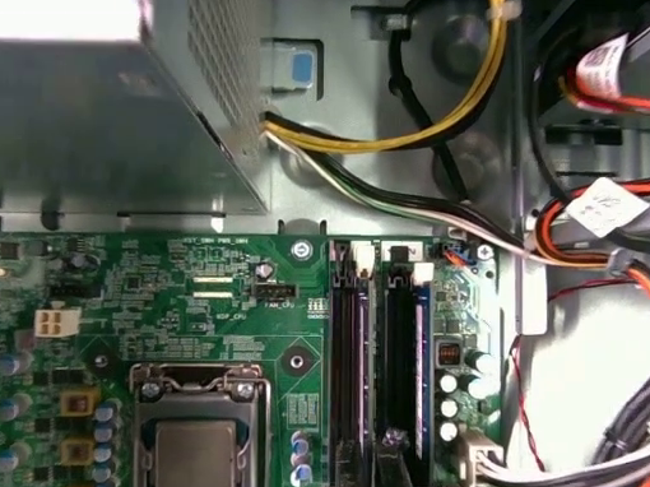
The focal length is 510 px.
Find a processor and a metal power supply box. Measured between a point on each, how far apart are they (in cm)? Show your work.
Processor: at (194, 457), depth ≈ 18.9 cm
Metal power supply box: at (61, 120), depth ≈ 8.6 cm
Offset across the image ≈ 9.7 cm
Depth offset = 18.9 − 8.6 = 10.3 cm
Distance = √(offset across the image² + depth offset²) = √(9.7² + 10.3²) = 14.1 cm
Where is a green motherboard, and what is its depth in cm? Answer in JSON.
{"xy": [125, 298], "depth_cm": 19.5}
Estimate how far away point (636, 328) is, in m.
0.219
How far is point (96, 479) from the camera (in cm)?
18.4
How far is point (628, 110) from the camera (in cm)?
14.2
